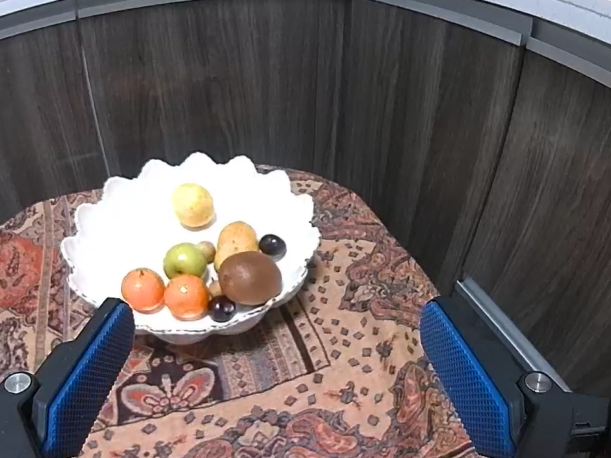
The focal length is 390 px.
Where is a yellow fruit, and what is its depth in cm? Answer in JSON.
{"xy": [193, 204], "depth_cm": 47.3}
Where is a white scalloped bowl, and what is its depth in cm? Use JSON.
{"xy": [99, 242], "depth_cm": 42.8}
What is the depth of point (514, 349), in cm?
40.6
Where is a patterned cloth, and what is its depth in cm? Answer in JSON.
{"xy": [271, 439], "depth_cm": 27.9}
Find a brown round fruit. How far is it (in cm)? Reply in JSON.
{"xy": [250, 277], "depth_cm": 36.2}
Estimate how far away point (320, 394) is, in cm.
31.4
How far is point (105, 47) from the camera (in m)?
0.536
